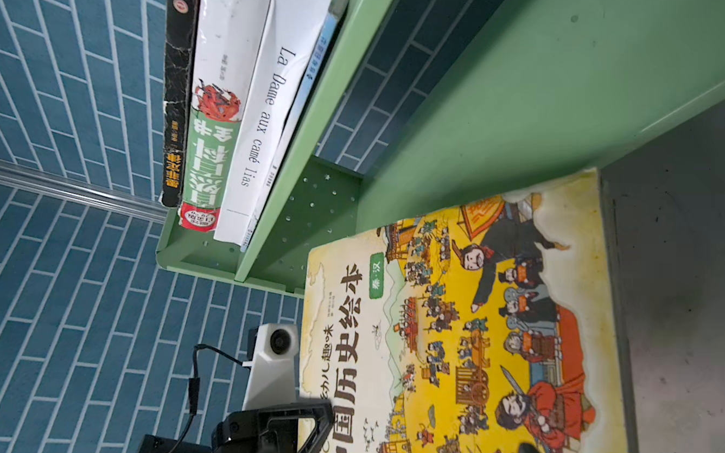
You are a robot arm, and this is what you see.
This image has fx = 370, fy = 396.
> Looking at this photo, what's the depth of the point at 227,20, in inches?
approx. 7.3 in
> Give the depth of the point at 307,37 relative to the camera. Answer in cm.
approx. 18.9 cm
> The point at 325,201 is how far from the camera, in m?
approx. 0.553 m
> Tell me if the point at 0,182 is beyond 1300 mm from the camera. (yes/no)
no
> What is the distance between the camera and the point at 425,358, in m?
approx. 0.205 m
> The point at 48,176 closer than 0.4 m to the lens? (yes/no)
no
